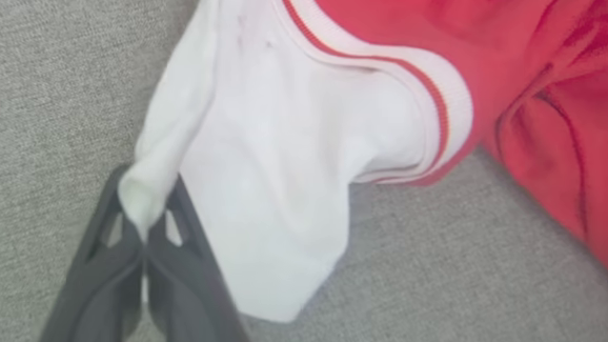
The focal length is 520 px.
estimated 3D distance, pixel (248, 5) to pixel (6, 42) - 9 centimeters
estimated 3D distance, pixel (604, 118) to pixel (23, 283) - 21 centimeters
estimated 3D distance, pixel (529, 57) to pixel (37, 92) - 17 centimeters
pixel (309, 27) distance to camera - 17 centimeters
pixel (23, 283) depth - 15 centimeters
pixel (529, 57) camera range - 19 centimeters
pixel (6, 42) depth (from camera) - 16 centimeters
